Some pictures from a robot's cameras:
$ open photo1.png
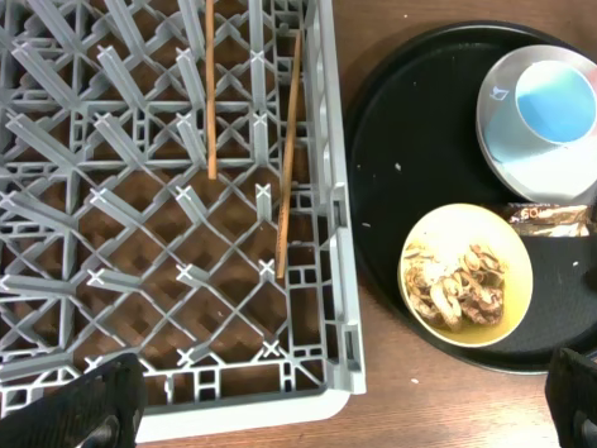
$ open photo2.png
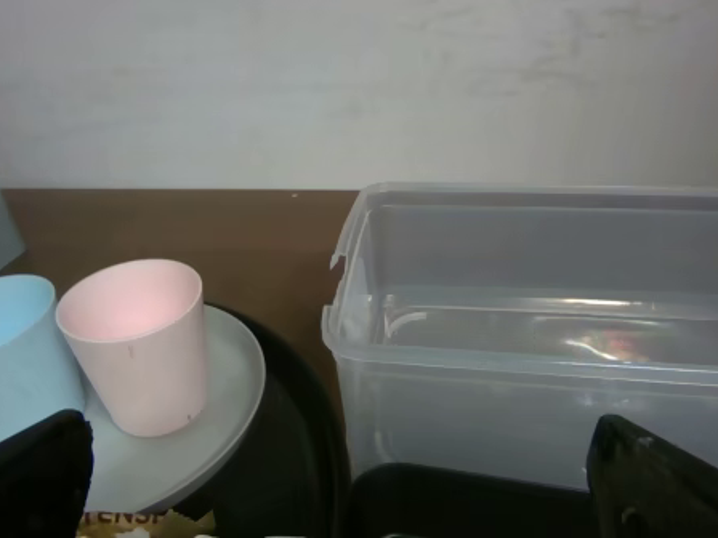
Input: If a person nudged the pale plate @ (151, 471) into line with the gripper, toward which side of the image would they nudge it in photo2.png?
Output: right
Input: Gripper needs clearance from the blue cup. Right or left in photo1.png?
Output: left
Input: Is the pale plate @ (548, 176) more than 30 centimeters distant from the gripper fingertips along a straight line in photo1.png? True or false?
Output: true
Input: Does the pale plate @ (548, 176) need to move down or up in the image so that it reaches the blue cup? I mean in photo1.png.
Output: up
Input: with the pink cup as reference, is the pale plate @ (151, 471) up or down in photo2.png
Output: down
